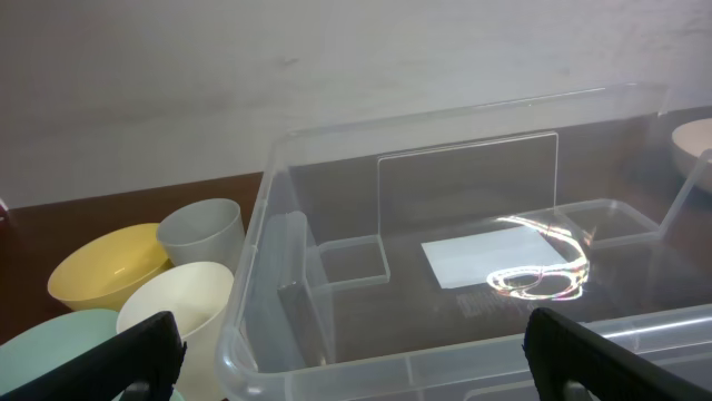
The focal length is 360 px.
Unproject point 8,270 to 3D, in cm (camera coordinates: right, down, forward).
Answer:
(-45.8, 9.0, 46.9)

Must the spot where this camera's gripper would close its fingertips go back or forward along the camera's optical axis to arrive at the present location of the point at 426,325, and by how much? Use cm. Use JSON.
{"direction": "forward", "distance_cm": 20.4}

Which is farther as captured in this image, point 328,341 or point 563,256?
point 563,256

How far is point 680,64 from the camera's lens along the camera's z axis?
23.64 inches

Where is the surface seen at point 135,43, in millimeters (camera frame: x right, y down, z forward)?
(-324, -228, 519)

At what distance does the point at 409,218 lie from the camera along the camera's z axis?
15.68 inches

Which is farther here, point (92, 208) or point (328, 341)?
point (92, 208)

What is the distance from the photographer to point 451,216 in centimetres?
40.2

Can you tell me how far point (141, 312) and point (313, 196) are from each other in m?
0.180

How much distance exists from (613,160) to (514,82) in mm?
260

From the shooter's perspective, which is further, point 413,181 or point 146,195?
point 146,195

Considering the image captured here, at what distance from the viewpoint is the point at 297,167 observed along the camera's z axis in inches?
13.87

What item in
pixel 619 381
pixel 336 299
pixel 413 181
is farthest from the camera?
pixel 413 181

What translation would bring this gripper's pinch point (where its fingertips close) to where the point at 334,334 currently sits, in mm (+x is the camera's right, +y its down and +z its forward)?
(-19, 79, 210)

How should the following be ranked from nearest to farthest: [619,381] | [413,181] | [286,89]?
[619,381] < [413,181] < [286,89]

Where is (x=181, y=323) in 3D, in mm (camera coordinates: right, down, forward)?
(-134, 93, 272)

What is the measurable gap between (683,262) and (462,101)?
37.4 centimetres

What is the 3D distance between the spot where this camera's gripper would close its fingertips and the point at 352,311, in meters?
0.236

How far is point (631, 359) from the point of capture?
6.6cm

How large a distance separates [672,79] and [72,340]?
89.5cm

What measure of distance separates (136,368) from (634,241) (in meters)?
0.426

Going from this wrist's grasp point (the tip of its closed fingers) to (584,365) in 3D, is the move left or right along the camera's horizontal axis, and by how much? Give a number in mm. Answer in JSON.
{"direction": "right", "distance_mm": 47}

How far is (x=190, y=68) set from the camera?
541 millimetres

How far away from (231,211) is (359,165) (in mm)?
133

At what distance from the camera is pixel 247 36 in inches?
20.73

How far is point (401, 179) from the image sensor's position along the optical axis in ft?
1.223

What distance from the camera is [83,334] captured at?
0.294m
